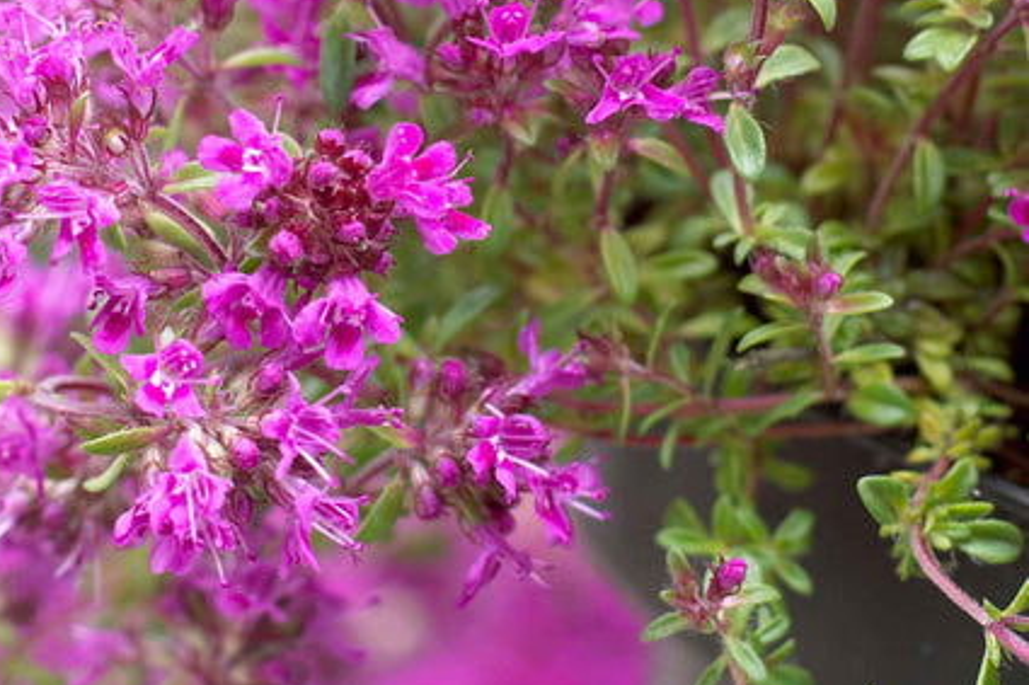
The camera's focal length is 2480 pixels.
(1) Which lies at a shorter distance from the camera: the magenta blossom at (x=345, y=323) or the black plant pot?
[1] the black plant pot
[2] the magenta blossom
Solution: [2] the magenta blossom
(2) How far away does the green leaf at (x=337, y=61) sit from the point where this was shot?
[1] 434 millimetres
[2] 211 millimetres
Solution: [2] 211 millimetres
